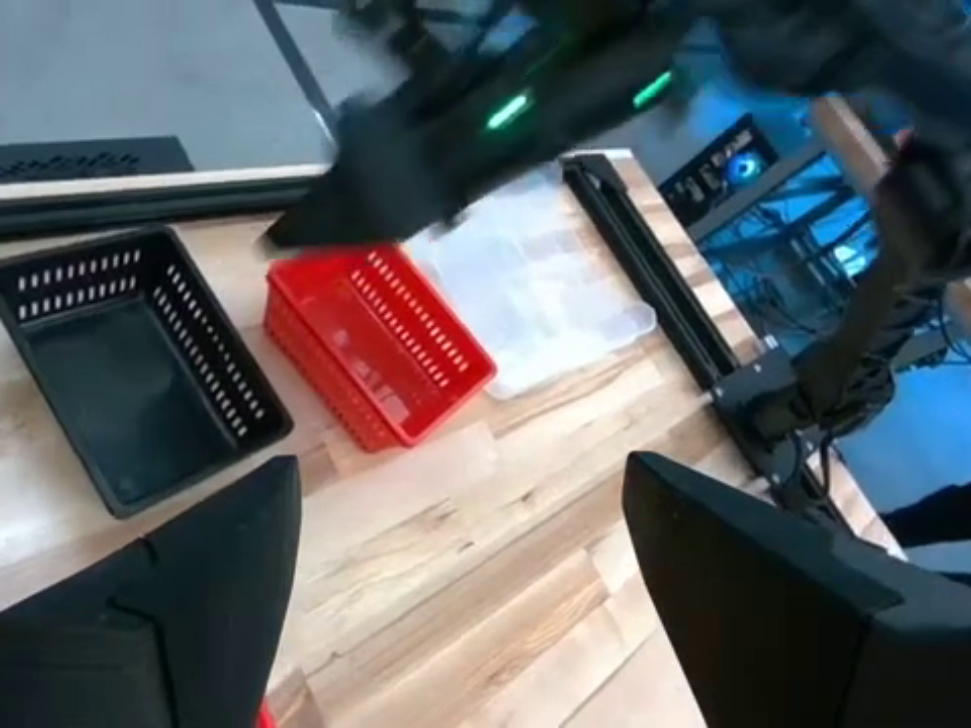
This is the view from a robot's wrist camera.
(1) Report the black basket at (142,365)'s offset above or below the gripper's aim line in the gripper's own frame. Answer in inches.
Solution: 3in down
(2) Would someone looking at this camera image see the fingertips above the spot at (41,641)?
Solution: yes
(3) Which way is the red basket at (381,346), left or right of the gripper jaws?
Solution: left
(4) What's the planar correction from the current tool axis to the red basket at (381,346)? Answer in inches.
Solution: 1in left, then 4in down
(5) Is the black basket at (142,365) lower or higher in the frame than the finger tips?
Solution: higher
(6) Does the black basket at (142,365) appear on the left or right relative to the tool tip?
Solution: left
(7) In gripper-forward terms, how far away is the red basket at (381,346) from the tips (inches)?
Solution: 16in
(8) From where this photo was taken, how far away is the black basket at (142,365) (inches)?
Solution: 17in
